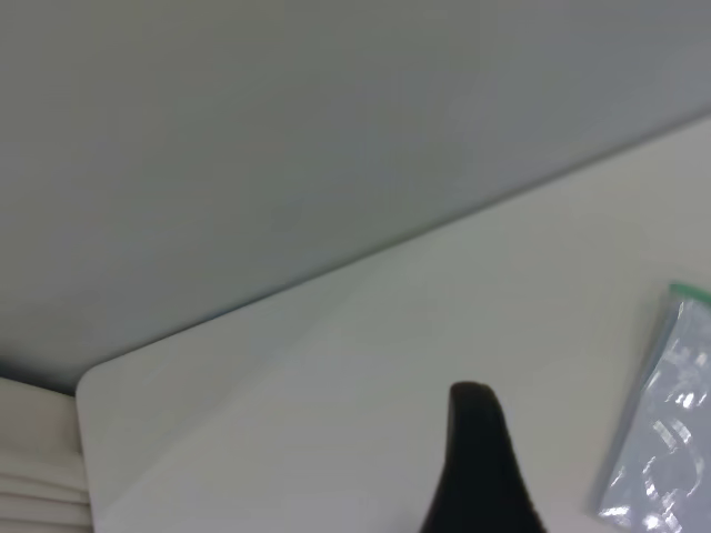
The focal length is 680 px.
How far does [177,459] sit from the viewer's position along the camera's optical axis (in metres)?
0.684

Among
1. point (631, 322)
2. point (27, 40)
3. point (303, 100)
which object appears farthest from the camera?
point (631, 322)

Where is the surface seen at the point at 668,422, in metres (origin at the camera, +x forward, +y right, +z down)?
(0.625, 0.277, 0.135)

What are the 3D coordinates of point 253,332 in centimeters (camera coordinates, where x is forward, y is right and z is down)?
(71.9, -11.5, 6.1)

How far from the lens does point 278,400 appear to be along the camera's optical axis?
689 mm

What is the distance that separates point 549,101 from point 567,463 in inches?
12.78

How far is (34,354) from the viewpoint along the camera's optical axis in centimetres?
66.0

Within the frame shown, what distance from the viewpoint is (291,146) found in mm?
501

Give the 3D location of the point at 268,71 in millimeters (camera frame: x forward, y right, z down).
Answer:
(422, -58, -126)

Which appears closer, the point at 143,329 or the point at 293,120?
the point at 293,120

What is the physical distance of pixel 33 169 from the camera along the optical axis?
426 millimetres

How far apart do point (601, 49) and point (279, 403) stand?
437 mm

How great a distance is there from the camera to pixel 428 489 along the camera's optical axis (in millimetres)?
636

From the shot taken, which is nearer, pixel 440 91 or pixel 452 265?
pixel 440 91

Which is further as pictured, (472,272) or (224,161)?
(472,272)

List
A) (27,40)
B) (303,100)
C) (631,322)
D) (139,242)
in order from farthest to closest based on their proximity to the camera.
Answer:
(631,322) → (139,242) → (303,100) → (27,40)

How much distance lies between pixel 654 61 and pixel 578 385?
298 millimetres

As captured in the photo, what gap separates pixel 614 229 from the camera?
0.696 m

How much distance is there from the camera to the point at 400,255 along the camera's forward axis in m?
0.724

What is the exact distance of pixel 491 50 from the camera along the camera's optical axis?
487 mm

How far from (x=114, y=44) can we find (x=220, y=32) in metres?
0.056

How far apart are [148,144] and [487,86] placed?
256 millimetres

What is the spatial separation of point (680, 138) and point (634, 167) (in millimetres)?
57
